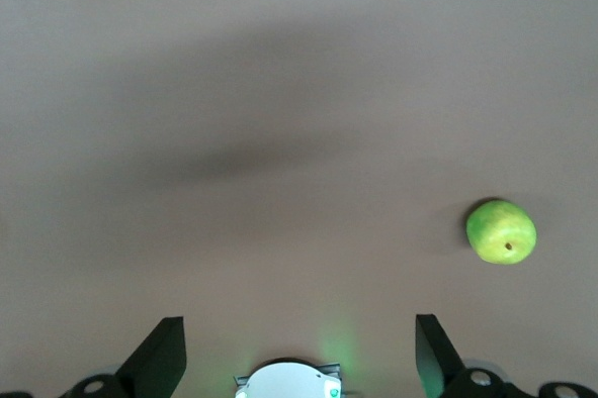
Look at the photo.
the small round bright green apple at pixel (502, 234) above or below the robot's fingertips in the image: above
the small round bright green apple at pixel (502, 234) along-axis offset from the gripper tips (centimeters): 30.8
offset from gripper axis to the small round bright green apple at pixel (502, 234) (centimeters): right 22.9 / down 4.3
